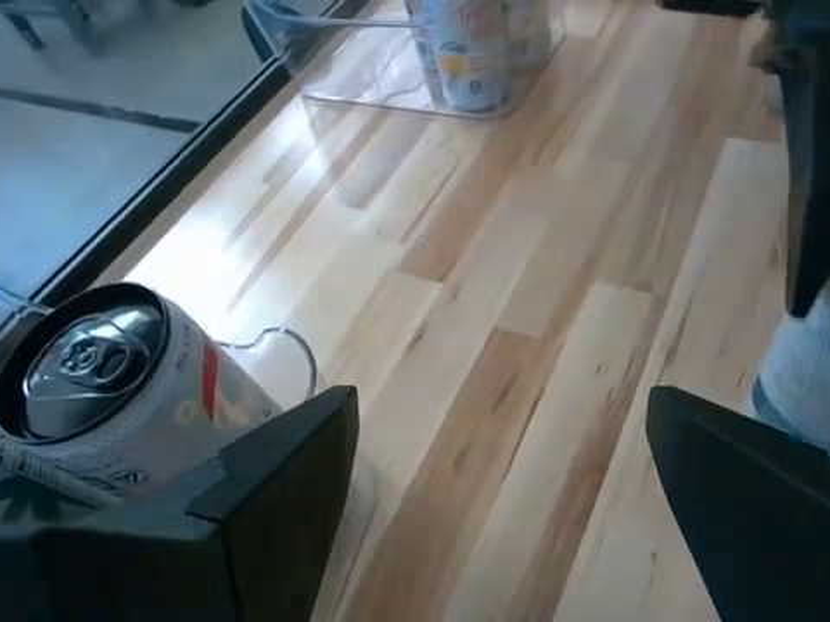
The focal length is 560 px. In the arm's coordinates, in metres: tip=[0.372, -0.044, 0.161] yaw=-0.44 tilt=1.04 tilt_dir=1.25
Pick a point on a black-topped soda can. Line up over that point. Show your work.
Black-topped soda can: pixel (123, 396)
Spot straight below the gripper: (566, 600)
Gap right in the picture ≈ -0.105 m
Gap up in the picture ≈ 0.023 m
Picture right, in the arm's axes = (cos(yaw), sin(yaw)) = (cos(-0.44), sin(-0.44)) = (0.905, -0.426)
Picture up, in the arm's axes = (-sin(yaw), cos(yaw)) = (0.426, 0.905)
Move = gap right · picture right + gap up · picture up = -0.105 · (0.905, -0.426) + 0.023 · (0.426, 0.905) = (-0.085, 0.066) m
Target = tip + move = (0.372, -0.044) + (-0.085, 0.066) = (0.287, 0.022) m
Length of the move = √((-0.085)² + 0.066²) = 0.108 m
Lined up already (within 0.02 m)? 0.108 ≥ 0.02, so no
